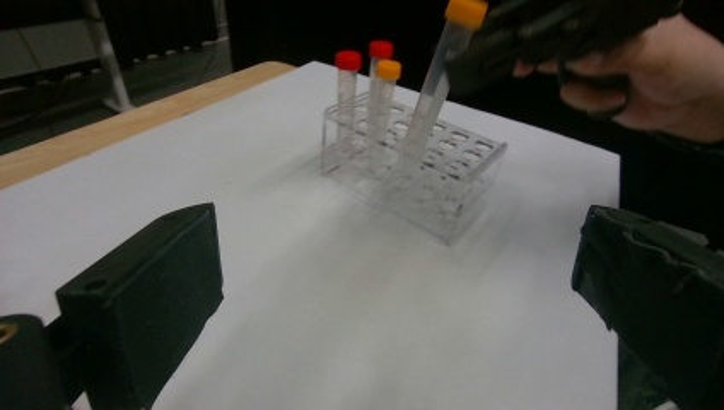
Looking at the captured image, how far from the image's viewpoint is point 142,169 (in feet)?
1.215

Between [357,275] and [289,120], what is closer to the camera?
[357,275]

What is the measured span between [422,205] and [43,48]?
1700 millimetres

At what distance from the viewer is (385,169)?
345 mm

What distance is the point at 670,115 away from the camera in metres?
0.258

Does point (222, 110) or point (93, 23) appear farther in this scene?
point (93, 23)

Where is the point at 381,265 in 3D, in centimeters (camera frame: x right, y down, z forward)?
(1.6, 4.9, 30.3)

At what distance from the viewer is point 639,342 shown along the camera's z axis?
7.1 cm

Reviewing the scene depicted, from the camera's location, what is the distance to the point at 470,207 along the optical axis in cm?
37.5

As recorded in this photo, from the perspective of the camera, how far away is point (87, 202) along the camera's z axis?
0.326 metres

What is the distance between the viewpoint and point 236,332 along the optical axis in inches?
9.66

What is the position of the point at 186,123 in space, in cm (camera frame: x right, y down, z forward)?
(-21.3, -10.0, 45.0)

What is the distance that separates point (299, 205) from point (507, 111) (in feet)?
2.472

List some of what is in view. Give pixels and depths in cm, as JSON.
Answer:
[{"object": "neighbour tube", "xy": [379, 106], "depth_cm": 34.9}, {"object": "rack", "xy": [427, 183], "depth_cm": 32.3}]

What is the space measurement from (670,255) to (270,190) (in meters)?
0.334

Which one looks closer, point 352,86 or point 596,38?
point 596,38

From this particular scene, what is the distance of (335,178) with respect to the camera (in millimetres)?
386

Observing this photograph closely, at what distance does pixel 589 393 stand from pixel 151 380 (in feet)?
0.873
